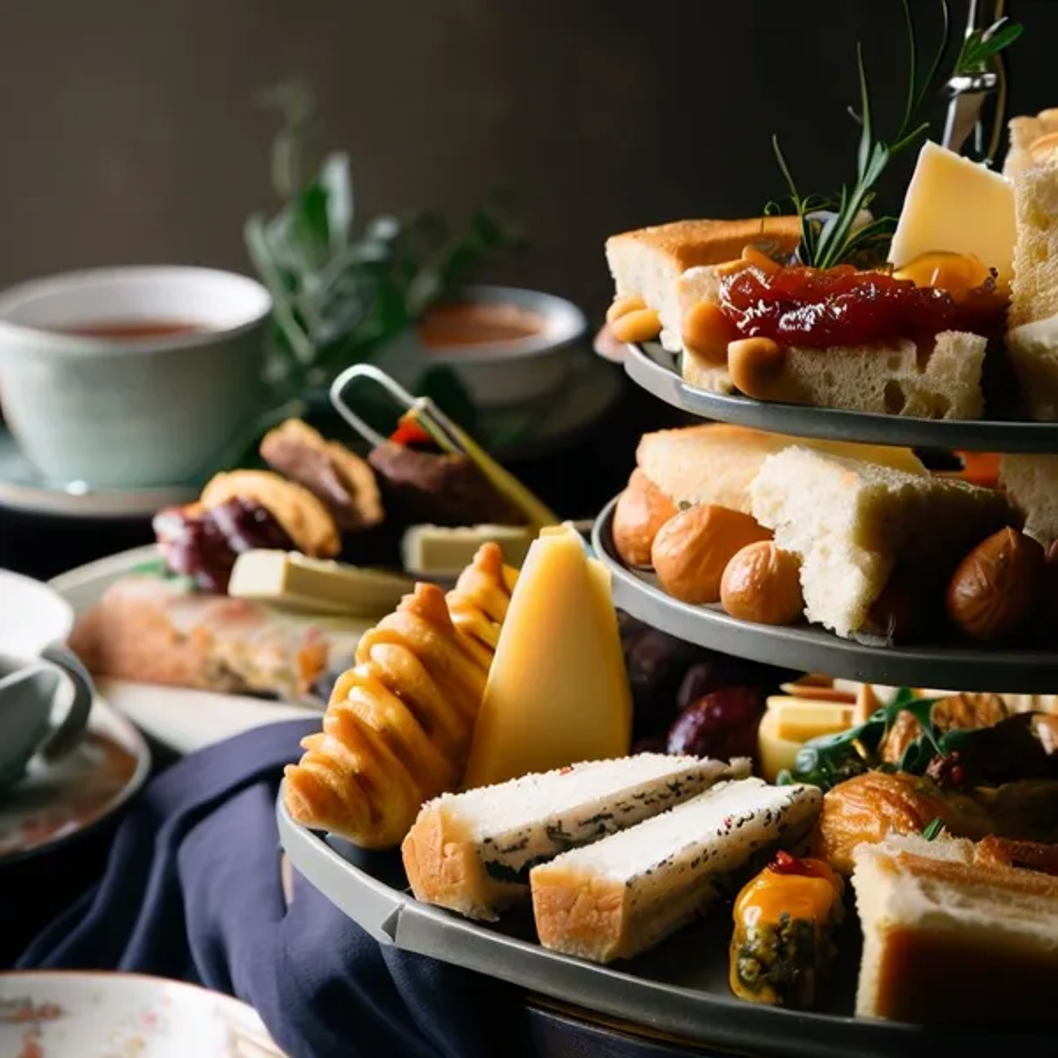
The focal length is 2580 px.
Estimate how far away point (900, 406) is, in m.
0.610
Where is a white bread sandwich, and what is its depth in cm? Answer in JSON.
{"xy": [538, 824], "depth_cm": 62.2}
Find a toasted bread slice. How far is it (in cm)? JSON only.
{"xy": [736, 462], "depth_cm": 66.3}
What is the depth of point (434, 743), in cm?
66.8
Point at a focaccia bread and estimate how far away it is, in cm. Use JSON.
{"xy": [212, 640], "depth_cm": 88.2}
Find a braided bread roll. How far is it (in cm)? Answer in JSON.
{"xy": [404, 709], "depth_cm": 66.0}
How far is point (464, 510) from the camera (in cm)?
89.7
